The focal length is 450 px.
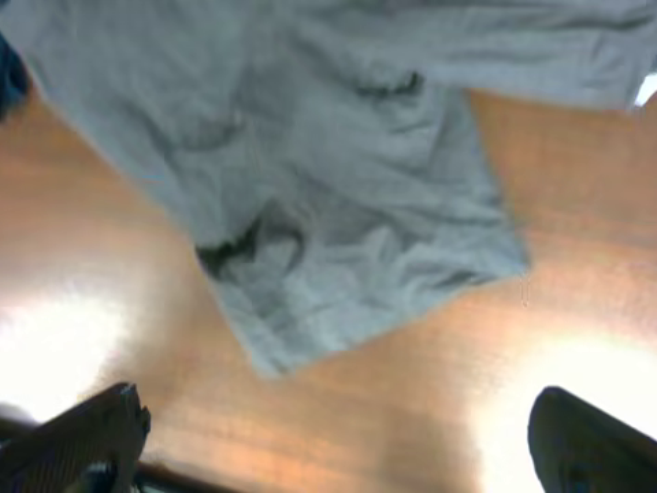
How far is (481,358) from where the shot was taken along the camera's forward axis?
40.1cm

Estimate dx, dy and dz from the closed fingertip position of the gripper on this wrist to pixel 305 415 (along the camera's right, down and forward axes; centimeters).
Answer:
(-2.4, 13.4, 34.7)

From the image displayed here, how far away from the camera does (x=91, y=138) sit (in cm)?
43.1

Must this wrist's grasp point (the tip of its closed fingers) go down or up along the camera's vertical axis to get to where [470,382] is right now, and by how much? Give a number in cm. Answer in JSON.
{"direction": "down", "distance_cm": 9.1}

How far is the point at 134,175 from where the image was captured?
16.63 inches

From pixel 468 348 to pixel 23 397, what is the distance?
0.50 metres

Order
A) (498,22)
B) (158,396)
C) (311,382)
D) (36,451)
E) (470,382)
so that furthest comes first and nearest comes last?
1. (158,396)
2. (311,382)
3. (470,382)
4. (498,22)
5. (36,451)

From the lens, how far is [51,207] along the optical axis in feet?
1.56

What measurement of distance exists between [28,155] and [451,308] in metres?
0.47

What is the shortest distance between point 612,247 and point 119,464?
0.40 meters

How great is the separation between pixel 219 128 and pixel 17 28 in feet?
0.77

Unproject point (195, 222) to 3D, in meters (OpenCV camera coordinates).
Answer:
(-0.124, -0.022, 0.415)

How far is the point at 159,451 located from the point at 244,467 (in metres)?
0.10

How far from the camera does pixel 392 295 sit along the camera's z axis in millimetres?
402

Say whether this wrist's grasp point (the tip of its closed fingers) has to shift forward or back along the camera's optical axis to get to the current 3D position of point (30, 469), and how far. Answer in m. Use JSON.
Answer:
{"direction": "back", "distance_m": 0.033}

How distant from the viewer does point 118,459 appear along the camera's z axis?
86 mm

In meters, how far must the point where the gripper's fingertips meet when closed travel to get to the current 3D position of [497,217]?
0.33

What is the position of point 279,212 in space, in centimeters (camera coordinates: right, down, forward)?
(-4.4, -3.0, 40.5)

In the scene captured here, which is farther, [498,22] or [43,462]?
[498,22]

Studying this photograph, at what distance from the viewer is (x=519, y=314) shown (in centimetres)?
38.9

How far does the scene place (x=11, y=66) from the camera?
1.485ft

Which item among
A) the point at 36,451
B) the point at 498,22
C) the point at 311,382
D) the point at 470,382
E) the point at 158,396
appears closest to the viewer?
the point at 36,451

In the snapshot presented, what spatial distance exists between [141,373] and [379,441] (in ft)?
0.85

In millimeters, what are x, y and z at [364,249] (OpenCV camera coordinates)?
(32, 3, 393)

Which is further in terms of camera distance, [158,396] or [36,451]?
[158,396]

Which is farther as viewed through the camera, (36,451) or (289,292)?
(289,292)

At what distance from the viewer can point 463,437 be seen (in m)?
0.41
